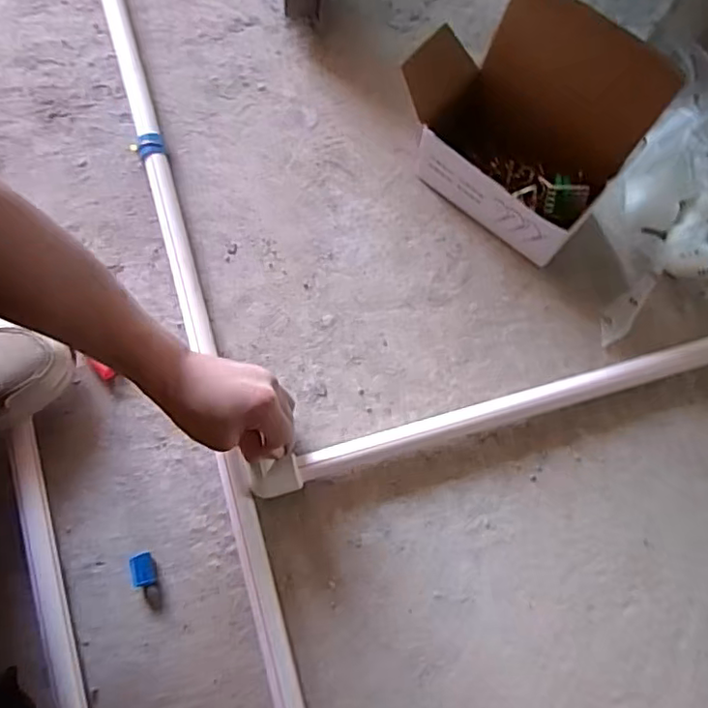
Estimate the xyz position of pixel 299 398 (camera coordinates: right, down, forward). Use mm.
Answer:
(-57, 47, 608)

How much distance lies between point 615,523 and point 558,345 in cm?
18.6

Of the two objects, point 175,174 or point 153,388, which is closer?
point 153,388

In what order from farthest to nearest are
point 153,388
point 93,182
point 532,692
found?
point 93,182 > point 532,692 > point 153,388

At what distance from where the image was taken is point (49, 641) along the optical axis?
554mm

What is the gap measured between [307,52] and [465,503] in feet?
1.847

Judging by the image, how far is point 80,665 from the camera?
0.546 metres

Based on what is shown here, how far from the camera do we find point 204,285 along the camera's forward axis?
0.643 meters

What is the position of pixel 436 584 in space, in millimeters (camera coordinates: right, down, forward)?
(79, 222, 559)

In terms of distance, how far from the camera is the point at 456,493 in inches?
22.98

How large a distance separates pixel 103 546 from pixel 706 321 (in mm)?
662

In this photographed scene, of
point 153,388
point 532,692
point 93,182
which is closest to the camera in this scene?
point 153,388

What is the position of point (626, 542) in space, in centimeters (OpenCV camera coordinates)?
(26.6, 18.3, 56.8)

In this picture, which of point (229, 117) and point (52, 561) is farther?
point (229, 117)

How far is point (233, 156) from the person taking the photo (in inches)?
26.95

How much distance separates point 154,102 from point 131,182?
11.3 cm

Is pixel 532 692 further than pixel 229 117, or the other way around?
pixel 229 117

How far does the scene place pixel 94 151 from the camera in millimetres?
681

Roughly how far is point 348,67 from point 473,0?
18.5 cm

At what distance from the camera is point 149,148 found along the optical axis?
66.2 cm

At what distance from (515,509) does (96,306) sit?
427 millimetres

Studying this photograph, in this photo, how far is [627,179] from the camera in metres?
0.620

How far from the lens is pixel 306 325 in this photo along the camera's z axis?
2.066 ft
